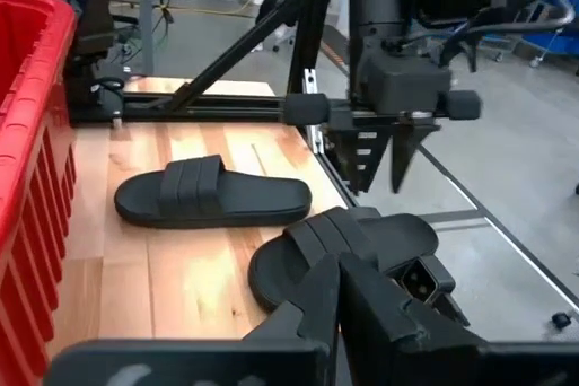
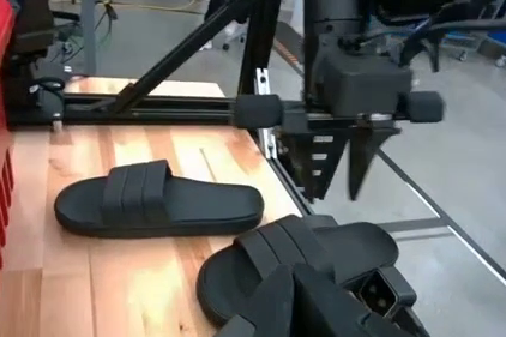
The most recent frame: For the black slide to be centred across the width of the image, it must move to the right.
